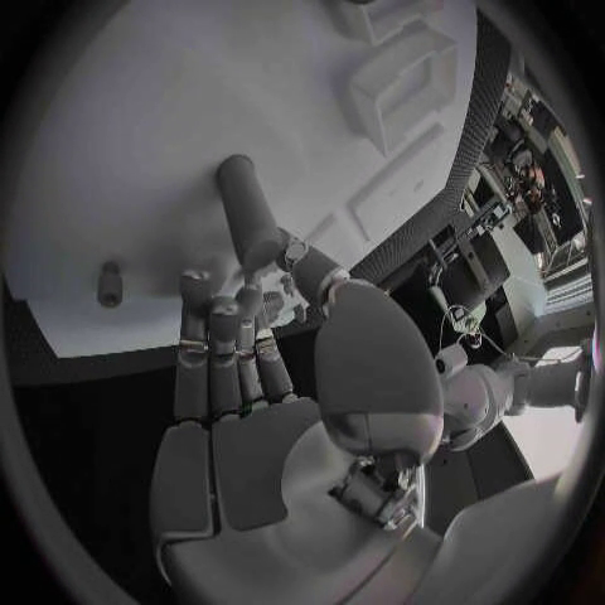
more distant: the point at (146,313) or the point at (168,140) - the point at (146,313)
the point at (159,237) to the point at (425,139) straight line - 20.7 centimeters
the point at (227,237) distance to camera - 9.5 centimeters
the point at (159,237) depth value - 6.5 centimeters
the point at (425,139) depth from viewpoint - 9.9 centimeters
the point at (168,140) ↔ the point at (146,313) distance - 12.2 centimeters
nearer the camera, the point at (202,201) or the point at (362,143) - the point at (202,201)
